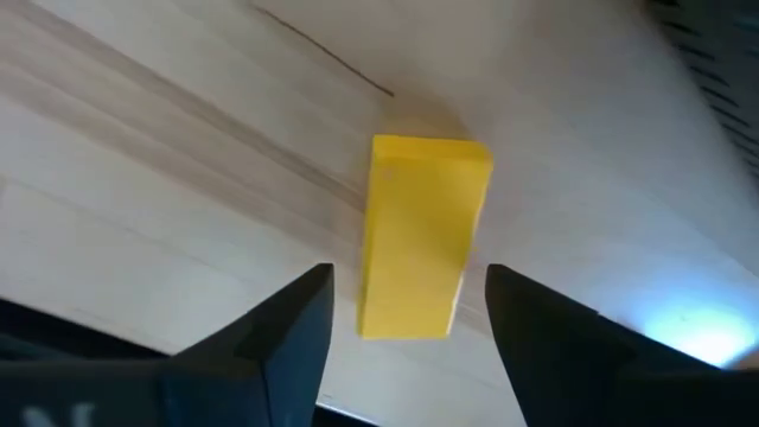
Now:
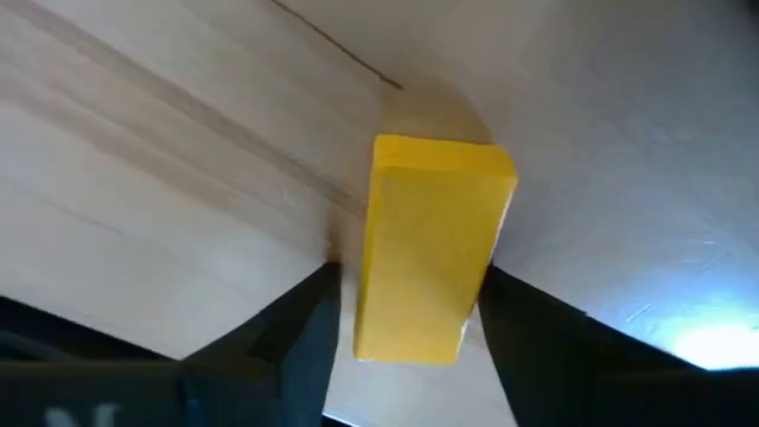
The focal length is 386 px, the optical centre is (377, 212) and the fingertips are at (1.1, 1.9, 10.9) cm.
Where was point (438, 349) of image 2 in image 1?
[432, 324]
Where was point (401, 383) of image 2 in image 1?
[394, 363]
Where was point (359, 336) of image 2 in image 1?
[363, 316]
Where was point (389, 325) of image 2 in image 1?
[389, 304]
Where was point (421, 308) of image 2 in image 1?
[417, 281]
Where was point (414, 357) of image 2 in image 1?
[410, 333]
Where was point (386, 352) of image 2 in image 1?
[386, 330]
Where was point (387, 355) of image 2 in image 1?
[386, 332]
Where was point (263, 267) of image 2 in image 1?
[269, 262]
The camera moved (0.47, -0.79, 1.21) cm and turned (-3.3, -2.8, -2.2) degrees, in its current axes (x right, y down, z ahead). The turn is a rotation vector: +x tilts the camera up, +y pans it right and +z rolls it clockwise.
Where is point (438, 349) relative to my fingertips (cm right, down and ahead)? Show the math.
Same point in image 1: (432, 324)
Lens distortion: small
Corrected for the turn = (432, 324) rotated by (3.3, 2.8, 2.2) degrees = (447, 303)
Disparity in y = 303 − 349 = -46 px
Pixels from centre = 303 − 212 = 91 px
Depth = (focal length × move down − pixels from centre × move ahead) ÷ disparity = (386 × (-0.79) − 91 × 1.21) ÷ (-46) = (-304.94 − 110.11) ÷ (-46) = -415.05 ÷ (-46) = 9.0 cm
Right of the camera = (x − centre x) × depth ÷ focal length = (438 − 377) × 9.0 ÷ 386 = 1.4 cm
Down from the camera = (y − centre y) × depth ÷ focal length = (349 − 212) × 9.0 ÷ 386 = 3.2 cm
From the fingertips = (right, down, depth) − fingertips = (1.4, 3.2, 9.0) − (1.1, 1.9, 10.9) = (0.3, 1.3, -1.9) cm
Is that point where the fingertips would close? yes
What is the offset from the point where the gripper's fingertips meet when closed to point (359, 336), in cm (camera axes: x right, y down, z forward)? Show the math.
Same point in image 1: (363, 316)
Lens distortion: small
Corrected for the turn = (363, 316) rotated by (3.3, 2.8, 2.2) degrees = (378, 292)
Disparity in y = 292 − 336 = -44 px
Pixels from centre = 292 − 212 = 80 px
Depth = (focal length × move down − pixels from centre × move ahead) ÷ disparity = (386 × (-0.79) − 80 × 1.21) ÷ (-44) = (-304.94 − 96.8) ÷ (-44) = -401.74 ÷ (-44) = 9.1 cm
Right of the camera = (x − centre x) × depth ÷ focal length = (359 − 377) × 9.1 ÷ 386 = -0.4 cm
Down from the camera = (y − centre y) × depth ÷ focal length = (336 − 212) × 9.1 ÷ 386 = 2.9 cm
From the fingertips = (right, down, depth) − fingertips = (-0.4, 2.9, 9.1) − (1.1, 1.9, 10.9) = (-1.5, 1.0, -1.8) cm
Is that point where the fingertips would close? yes
